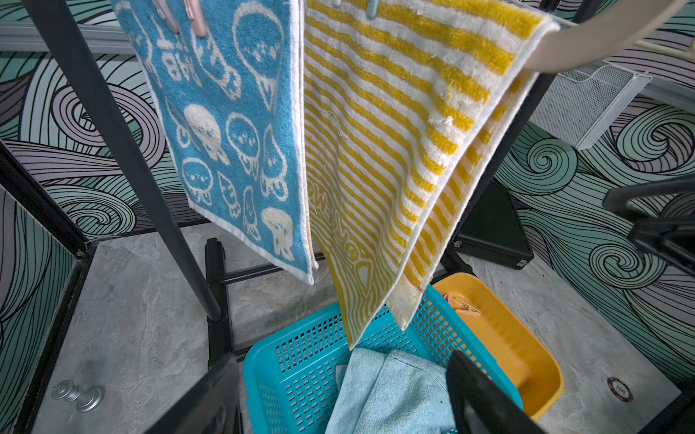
front-most of the spot at pixel (533, 228), the spot at pixel (610, 228): the spot at pixel (610, 228)
relative depth the spot at pixel (546, 387) wrt the spot at pixel (277, 60): 265 millimetres
the spot at pixel (277, 60)–the spot at pixel (610, 228) distance: 841 millimetres
the spot at pixel (269, 417) range from camera: 336 millimetres
the spot at pixel (240, 324) compared to the spot at pixel (310, 328), nearer: the spot at pixel (310, 328)
the spot at pixel (533, 228) distance from the spot at pixel (269, 417): 852 millimetres
